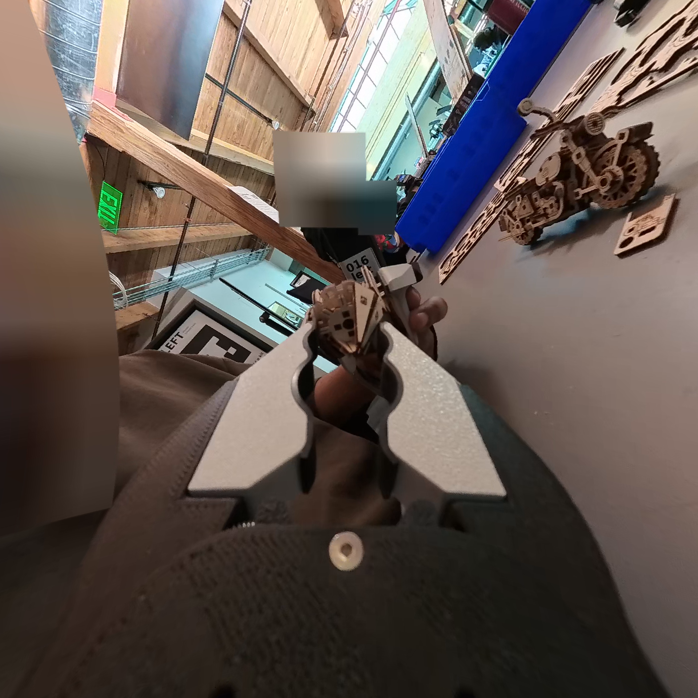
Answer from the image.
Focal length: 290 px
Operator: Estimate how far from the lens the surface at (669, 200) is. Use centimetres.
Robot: Close to 15.0 centimetres.
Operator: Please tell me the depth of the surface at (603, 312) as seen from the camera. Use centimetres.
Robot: Depth: 15.3 centimetres.
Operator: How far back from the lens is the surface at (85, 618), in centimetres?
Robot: Roughly 4.5 centimetres from the viewpoint.
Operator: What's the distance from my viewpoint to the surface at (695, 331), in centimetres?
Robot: The surface at (695, 331) sits about 11.0 centimetres away.
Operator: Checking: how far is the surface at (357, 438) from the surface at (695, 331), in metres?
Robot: Somewhere around 0.296 metres.
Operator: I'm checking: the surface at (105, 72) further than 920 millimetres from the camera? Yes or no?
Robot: Yes
